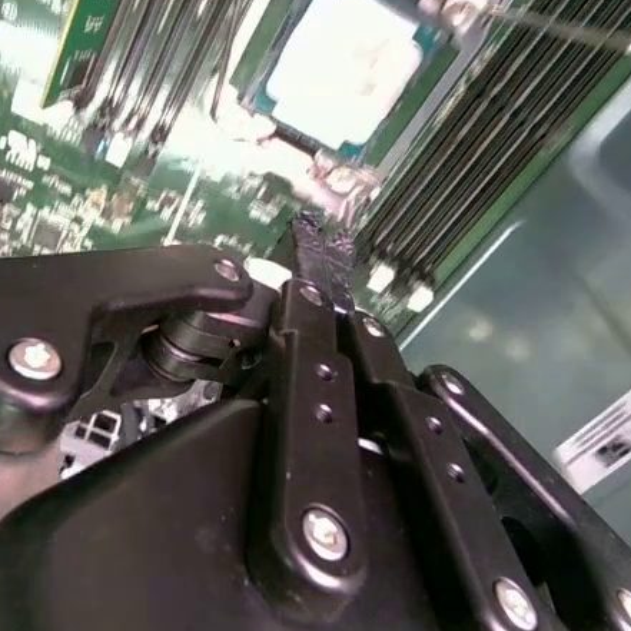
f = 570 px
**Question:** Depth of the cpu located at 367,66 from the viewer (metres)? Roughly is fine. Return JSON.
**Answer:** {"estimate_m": 0.19}

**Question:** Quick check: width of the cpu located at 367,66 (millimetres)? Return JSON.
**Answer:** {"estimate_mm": 43}

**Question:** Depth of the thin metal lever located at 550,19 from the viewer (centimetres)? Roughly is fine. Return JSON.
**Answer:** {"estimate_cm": 19}

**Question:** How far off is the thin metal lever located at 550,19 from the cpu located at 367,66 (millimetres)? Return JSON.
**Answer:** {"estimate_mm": 63}

